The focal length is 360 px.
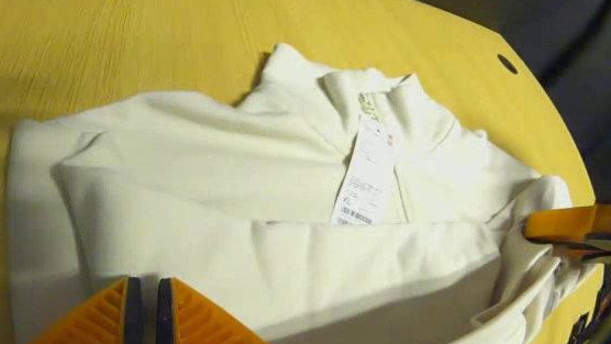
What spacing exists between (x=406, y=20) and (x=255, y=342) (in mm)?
502

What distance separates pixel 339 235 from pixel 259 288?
2.53 inches

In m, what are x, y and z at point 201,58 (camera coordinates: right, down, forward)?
(-0.079, -0.103, 0.258)

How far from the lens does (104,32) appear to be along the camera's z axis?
233mm

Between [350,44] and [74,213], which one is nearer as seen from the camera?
[74,213]

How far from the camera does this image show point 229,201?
0.630 feet

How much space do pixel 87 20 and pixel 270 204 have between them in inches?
9.29

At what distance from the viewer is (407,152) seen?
28.7 cm

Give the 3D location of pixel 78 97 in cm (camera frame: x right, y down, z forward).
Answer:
(-14.9, -5.6, 19.3)

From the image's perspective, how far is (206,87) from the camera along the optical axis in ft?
0.80

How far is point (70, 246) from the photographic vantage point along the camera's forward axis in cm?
13.4

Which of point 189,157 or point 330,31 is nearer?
point 189,157

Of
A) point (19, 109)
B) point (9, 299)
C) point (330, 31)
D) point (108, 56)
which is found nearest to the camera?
point (9, 299)

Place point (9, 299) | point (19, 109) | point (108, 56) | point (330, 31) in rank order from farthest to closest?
point (330, 31) > point (108, 56) > point (19, 109) > point (9, 299)

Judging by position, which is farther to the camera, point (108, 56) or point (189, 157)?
point (108, 56)

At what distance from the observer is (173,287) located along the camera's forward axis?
0.404 ft

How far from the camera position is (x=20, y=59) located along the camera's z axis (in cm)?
18.5

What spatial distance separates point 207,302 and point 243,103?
0.523 ft

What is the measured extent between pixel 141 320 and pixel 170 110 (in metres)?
0.15

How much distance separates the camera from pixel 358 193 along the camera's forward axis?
0.24m

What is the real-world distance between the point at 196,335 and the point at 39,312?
0.09 meters

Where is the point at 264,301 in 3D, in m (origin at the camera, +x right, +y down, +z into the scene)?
(-0.015, 0.074, 0.169)

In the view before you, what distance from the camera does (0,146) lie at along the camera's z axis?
150 millimetres
